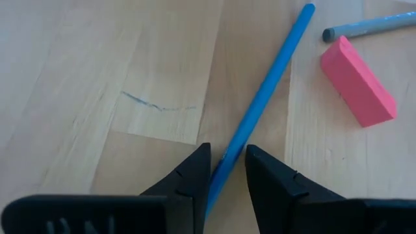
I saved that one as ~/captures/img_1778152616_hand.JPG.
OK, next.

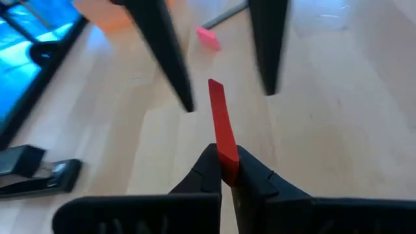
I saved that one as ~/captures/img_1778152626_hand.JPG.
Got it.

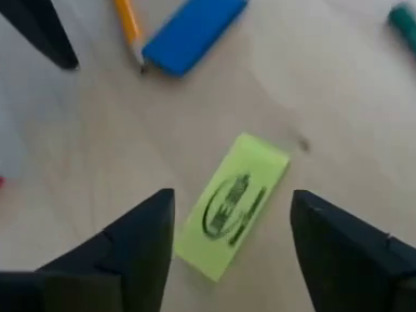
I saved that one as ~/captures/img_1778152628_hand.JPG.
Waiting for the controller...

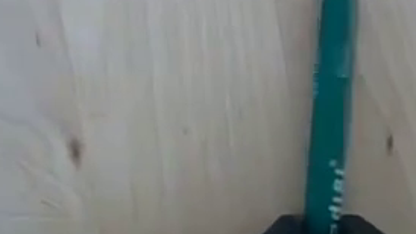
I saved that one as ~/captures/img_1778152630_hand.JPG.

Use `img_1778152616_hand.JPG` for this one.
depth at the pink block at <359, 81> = 9.7 cm
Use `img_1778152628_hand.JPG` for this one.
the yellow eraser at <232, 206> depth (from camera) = 12.8 cm
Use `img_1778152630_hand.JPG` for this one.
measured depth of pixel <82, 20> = 10.9 cm
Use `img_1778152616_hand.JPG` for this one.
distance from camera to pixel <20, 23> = 10.7 cm
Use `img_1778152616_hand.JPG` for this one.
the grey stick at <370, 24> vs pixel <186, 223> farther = the grey stick at <370, 24>
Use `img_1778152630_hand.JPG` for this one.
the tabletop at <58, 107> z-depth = 10.8 cm
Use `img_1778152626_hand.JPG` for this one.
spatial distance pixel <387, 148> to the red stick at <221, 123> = 12.4 cm
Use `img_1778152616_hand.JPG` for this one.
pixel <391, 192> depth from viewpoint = 9.0 cm
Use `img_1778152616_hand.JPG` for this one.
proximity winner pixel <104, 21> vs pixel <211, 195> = pixel <211, 195>
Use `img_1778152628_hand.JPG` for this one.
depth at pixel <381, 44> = 14.3 cm
